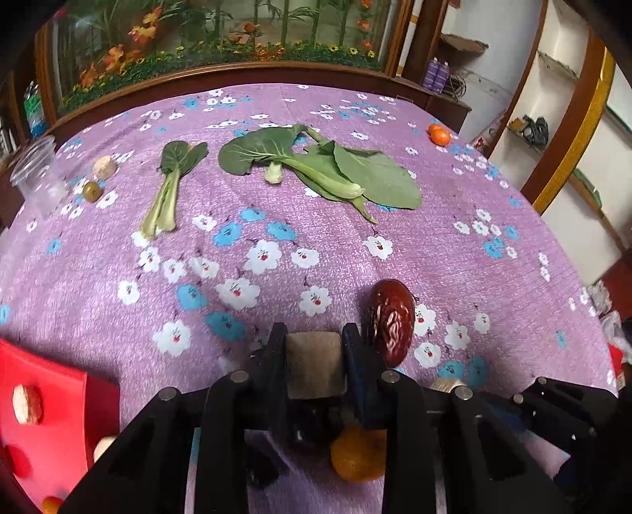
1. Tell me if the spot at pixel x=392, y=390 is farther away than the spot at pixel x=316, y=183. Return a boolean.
false
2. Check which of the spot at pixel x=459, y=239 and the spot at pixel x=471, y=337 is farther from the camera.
It's the spot at pixel x=459, y=239.
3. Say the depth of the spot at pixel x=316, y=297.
Approximately 15.0 cm.
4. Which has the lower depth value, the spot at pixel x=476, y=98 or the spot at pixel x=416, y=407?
That's the spot at pixel x=416, y=407.
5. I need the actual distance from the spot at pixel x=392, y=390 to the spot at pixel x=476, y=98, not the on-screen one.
Around 178.0 cm.
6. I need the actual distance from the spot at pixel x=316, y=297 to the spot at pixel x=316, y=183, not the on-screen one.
roughly 11.3 cm
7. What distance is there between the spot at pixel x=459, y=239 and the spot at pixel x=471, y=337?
Straight line: 10.3 cm.
